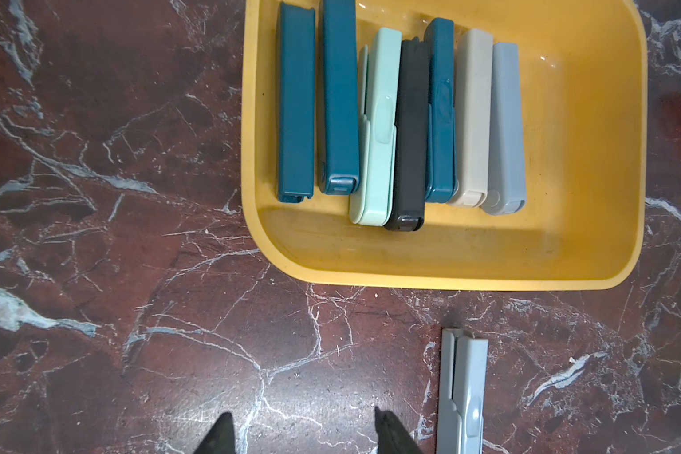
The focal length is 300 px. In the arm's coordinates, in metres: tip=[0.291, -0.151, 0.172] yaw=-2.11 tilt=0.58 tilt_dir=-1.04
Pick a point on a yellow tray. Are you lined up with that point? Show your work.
Yellow tray: at (568, 243)
Going straight down, the gripper lands at: (248, 326)
Offset right in the image ≈ 0.328 m
Offset up in the image ≈ 0.066 m
Image right, in the arm's axes = (cos(yaw), sin(yaw)) = (cos(-2.11), sin(-2.11)) = (-0.513, -0.858)
Image up, in the arm's axes = (-sin(yaw), cos(yaw)) = (0.858, -0.513)
Move = offset right · image right + offset up · image up = 0.328 · (-0.513, -0.858) + 0.066 · (0.858, -0.513) = (-0.112, -0.315) m
Target = tip + move = (0.291, -0.151) + (-0.112, -0.315) = (0.179, -0.466) m
Length of the move = √((-0.112)² + (-0.315)²) = 0.334 m
Lined up (within 0.02 m)? 0.334 ≥ 0.02, so no
